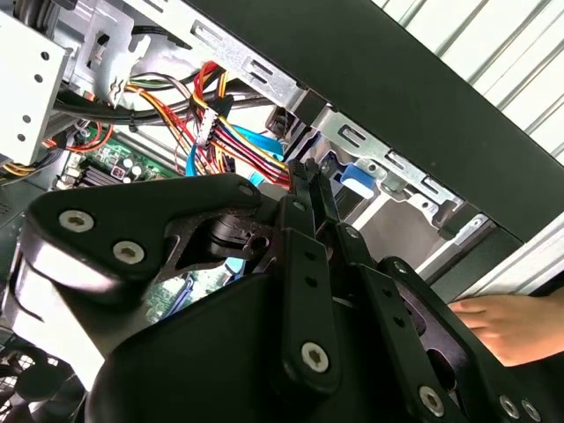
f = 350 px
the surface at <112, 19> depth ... 22.2 cm.
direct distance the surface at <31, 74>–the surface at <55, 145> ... 14.9 cm.
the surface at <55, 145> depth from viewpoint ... 27.1 cm.
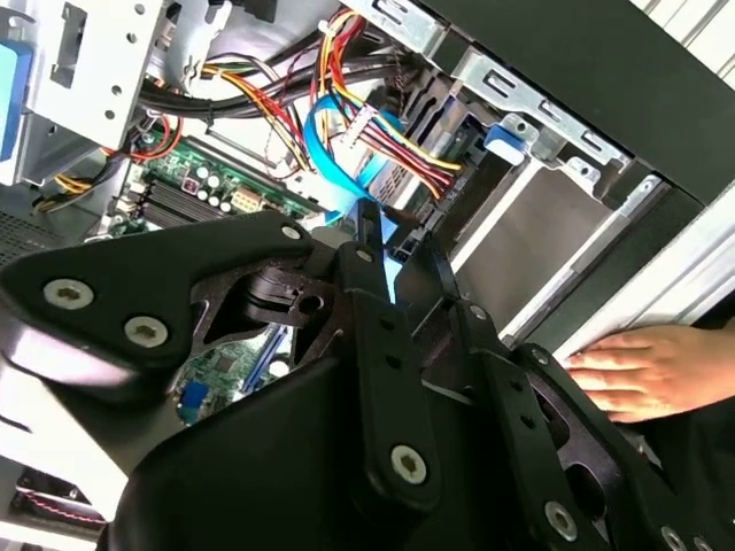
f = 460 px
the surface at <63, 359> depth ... 6.2 cm.
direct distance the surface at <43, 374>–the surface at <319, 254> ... 6.9 cm.
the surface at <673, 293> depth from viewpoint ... 43.0 cm.
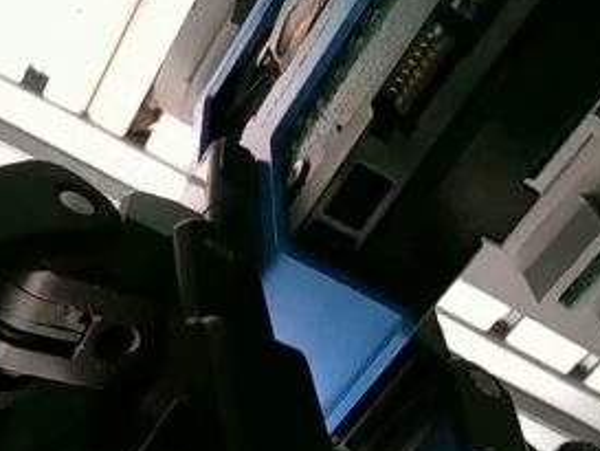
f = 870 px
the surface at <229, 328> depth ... 9.7 cm.
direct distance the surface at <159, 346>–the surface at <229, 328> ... 1.7 cm.
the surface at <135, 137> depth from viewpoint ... 31.2 cm.
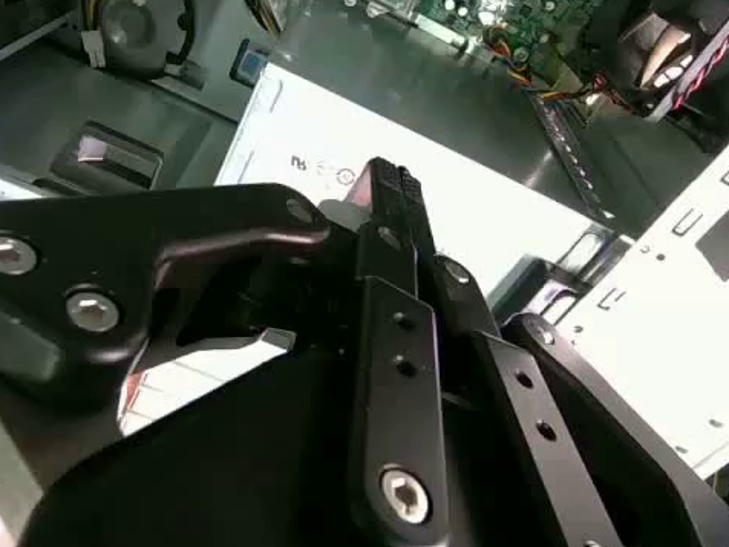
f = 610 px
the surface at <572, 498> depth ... 7.5 cm.
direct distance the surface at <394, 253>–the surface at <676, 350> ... 42.7 cm.
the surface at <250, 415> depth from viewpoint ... 7.5 cm.
